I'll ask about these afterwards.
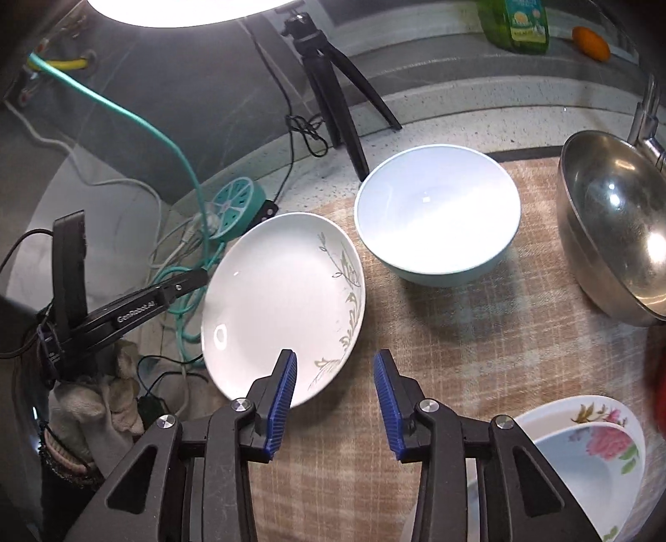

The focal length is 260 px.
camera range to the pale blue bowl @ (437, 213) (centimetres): 14.3
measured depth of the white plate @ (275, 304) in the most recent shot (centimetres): 24.4
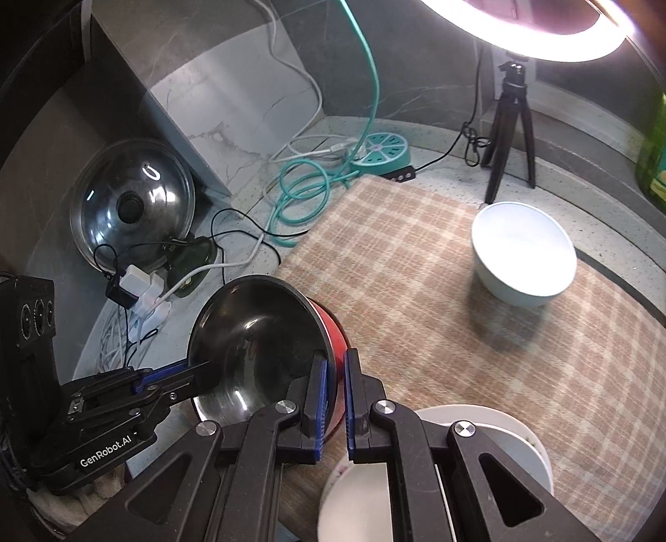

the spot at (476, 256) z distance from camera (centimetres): 19.4
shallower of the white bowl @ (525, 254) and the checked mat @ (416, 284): white bowl
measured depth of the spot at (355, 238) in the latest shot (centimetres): 31.3
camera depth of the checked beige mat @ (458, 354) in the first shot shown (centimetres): 15.9
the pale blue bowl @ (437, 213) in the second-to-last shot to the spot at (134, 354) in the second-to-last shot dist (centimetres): 25.4
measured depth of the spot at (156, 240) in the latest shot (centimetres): 46.0
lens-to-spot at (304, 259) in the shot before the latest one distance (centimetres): 24.4
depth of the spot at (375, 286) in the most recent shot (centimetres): 27.4
